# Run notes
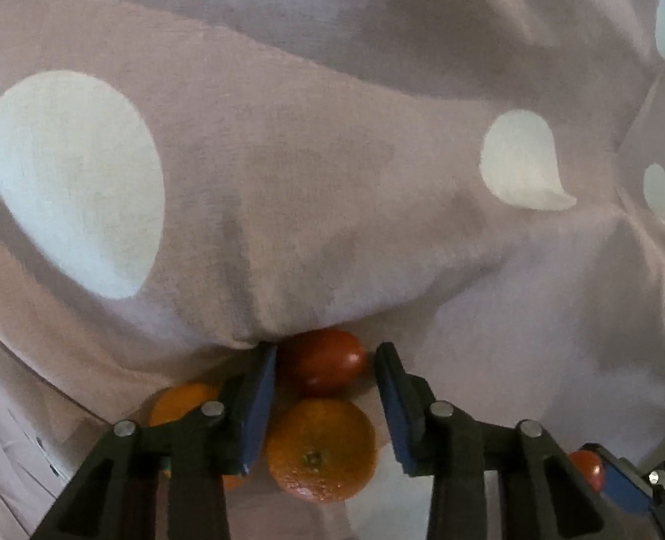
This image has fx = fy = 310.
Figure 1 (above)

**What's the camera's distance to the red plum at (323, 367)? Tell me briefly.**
Somewhere near 102 mm.

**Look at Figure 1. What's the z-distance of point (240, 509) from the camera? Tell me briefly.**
Approximately 100 mm.

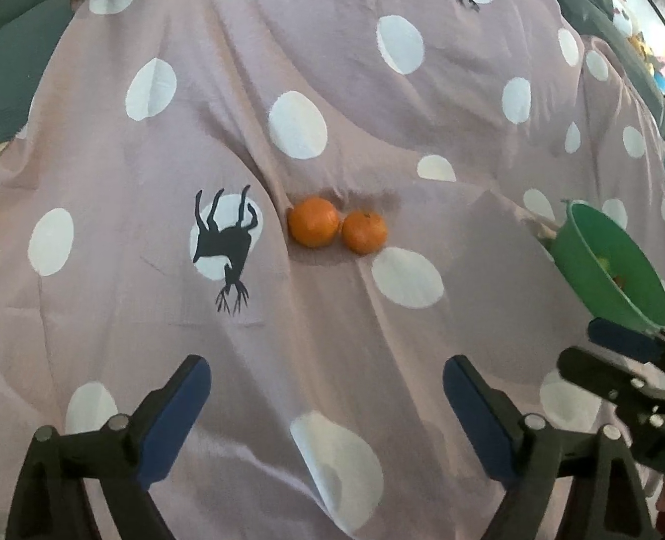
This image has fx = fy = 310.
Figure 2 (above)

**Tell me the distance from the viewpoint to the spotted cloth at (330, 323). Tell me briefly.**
227 mm or so.

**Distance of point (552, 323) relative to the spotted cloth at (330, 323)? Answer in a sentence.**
That's roughly 210 mm.

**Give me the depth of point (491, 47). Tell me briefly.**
275 mm from the camera.

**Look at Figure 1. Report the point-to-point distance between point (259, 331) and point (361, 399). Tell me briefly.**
Roughly 49 mm in a straight line.

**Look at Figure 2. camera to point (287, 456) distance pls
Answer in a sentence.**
Point (287, 456) sits about 157 mm away.

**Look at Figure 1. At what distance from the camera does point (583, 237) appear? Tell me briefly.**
Approximately 105 mm.

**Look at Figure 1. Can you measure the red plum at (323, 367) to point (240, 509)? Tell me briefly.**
About 81 mm, straight-line.

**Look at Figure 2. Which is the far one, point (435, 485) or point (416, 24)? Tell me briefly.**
Probably point (416, 24).

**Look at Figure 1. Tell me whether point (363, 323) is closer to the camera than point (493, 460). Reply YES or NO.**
NO

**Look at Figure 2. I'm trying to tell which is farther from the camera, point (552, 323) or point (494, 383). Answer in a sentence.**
Point (552, 323) sits farther back.

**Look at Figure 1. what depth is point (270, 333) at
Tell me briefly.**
Estimated at 99 mm.

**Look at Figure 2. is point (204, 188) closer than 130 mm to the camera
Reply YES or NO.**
NO

